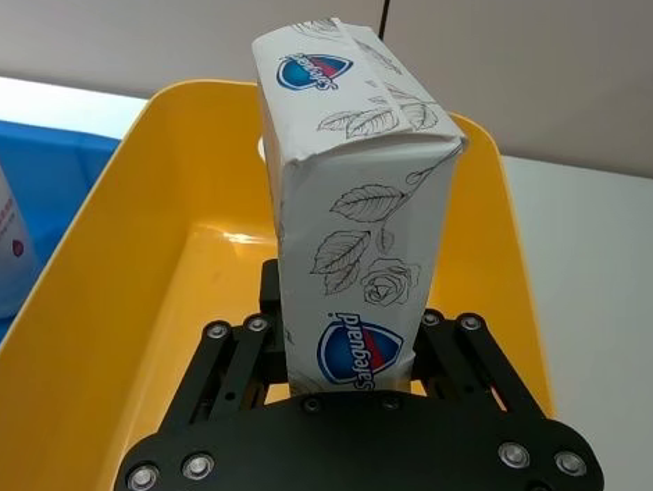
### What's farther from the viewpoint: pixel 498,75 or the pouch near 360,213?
pixel 498,75

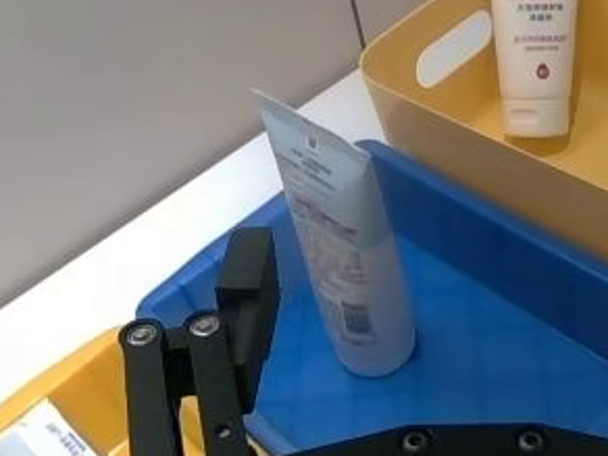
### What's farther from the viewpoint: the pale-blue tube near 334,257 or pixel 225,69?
pixel 225,69

